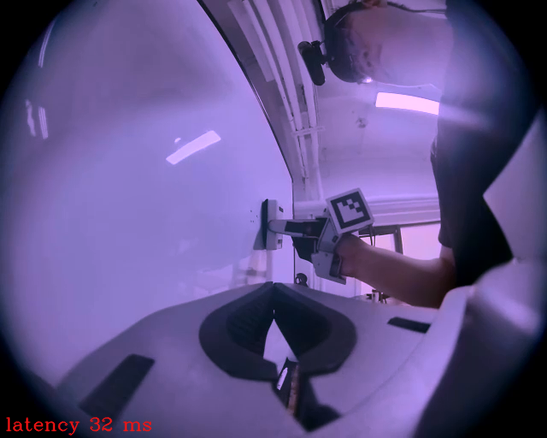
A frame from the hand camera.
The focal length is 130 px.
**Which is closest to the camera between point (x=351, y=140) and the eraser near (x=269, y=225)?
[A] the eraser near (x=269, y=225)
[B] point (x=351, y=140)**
[A] the eraser near (x=269, y=225)

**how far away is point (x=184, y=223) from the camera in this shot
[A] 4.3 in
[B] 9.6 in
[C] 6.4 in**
[A] 4.3 in

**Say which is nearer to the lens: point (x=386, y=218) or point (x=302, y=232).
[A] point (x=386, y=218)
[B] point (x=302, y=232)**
[B] point (x=302, y=232)

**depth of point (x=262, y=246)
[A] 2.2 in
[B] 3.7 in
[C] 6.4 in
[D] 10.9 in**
[D] 10.9 in

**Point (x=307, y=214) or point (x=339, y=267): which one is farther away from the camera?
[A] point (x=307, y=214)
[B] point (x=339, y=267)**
[A] point (x=307, y=214)

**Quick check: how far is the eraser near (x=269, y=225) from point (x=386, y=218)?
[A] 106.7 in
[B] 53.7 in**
[A] 106.7 in

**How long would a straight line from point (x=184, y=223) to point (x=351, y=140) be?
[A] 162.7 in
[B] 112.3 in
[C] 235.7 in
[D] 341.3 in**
[B] 112.3 in

